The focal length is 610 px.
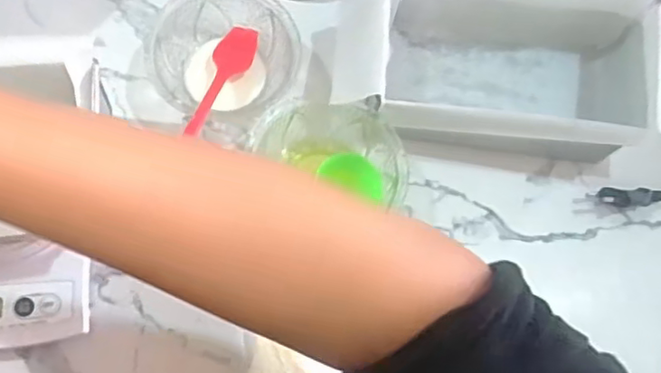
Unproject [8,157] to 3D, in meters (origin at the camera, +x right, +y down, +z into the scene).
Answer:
(-0.095, -0.009, 0.171)

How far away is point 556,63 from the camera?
21.61 inches

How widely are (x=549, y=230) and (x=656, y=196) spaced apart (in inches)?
3.58

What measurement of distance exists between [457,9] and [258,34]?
0.17 m

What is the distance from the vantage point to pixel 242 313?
8.26 inches

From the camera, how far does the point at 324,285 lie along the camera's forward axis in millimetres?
210

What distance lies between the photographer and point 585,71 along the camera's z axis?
0.56m

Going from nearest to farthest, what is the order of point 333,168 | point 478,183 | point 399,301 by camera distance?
point 399,301 < point 333,168 < point 478,183

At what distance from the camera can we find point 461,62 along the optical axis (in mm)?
555

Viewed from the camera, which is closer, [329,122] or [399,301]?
[399,301]

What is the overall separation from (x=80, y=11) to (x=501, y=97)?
38.0cm

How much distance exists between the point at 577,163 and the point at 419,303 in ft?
1.22

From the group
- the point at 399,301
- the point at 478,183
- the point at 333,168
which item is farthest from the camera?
the point at 478,183

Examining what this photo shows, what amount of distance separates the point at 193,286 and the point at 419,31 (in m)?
0.39

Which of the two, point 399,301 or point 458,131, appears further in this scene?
point 458,131

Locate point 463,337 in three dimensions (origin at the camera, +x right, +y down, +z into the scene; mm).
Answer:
(43, 49, 205)

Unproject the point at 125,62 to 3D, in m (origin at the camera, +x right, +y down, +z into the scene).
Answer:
(-0.182, -0.110, 0.528)

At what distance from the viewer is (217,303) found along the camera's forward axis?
207 mm

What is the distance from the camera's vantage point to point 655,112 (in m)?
0.48

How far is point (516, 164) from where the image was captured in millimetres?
536

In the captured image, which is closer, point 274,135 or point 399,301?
point 399,301

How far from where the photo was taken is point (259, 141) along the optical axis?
0.47 metres

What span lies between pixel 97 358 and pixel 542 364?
1.178ft
